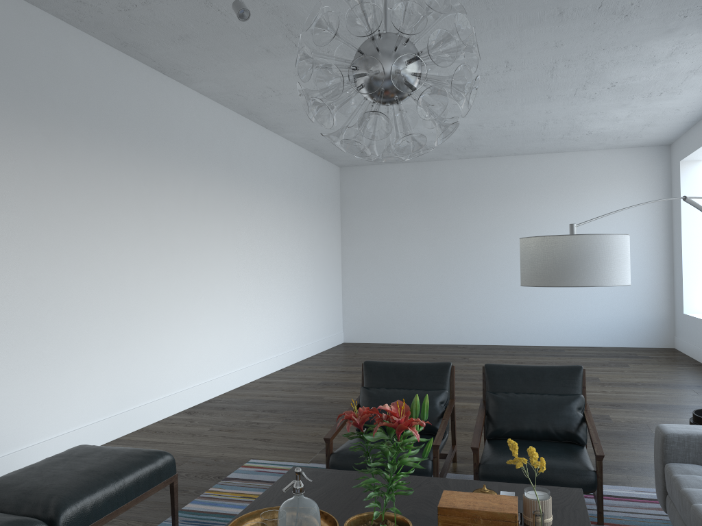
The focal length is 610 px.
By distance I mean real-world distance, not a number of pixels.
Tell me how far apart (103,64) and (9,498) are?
11.8ft

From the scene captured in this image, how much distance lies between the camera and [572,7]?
14.5ft

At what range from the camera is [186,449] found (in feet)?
15.2

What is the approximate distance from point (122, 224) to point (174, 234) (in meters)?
0.79

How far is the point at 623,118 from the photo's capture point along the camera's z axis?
7.81 m

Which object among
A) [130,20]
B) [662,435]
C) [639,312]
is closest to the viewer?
[662,435]

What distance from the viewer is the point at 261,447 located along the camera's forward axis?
4638 mm

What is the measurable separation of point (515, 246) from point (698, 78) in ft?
14.7

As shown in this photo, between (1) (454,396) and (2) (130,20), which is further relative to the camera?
(2) (130,20)

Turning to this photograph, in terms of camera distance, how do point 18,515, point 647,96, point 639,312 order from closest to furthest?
point 18,515, point 647,96, point 639,312

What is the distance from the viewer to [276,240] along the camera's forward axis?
326 inches

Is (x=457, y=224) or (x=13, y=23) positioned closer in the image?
(x=13, y=23)

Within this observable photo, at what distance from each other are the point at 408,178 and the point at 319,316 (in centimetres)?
296

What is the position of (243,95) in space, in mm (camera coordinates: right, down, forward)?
(-1152, -1789, 6488)

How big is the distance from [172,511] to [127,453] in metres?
0.41

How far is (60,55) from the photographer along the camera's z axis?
446 cm

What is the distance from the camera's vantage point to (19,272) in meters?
4.06

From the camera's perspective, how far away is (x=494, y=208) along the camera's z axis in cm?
1041

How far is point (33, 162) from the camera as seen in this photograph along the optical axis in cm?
419

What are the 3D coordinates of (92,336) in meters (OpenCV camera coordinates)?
(-2.01, 0.57, 4.73)

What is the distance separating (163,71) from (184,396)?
3106 millimetres

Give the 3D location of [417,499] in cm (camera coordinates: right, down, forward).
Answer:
(27, 97, 248)

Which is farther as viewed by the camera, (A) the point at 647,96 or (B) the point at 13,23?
(A) the point at 647,96
